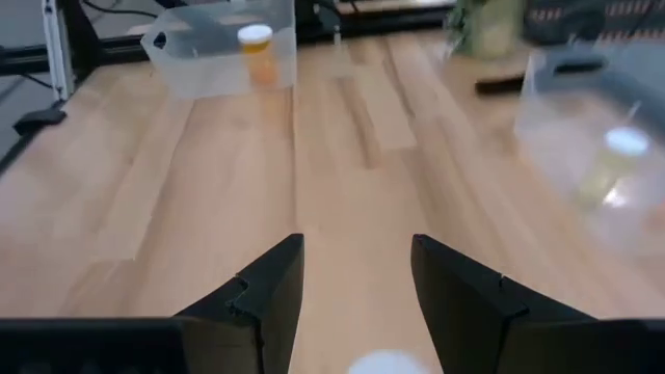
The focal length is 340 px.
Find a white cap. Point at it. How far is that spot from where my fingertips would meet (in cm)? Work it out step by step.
Where the fingertips would meet: at (363, 246), depth: about 10.9 cm
White cap: at (255, 34), depth: about 43.1 cm
Forward = object depth - fingertip depth = 43.1 - 10.9 = 32.2 cm
Right of the fingertips: about -10.8 cm
Down from the fingertips: about -21.7 cm
Straight-line distance = sqrt(forward^2 + right^2 + down^2) = sqrt(32.2^2 + (-10.8)^2 + (-21.7)^2) = 40.3 cm
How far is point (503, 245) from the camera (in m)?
0.272
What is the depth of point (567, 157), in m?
0.337
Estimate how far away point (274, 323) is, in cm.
6.9
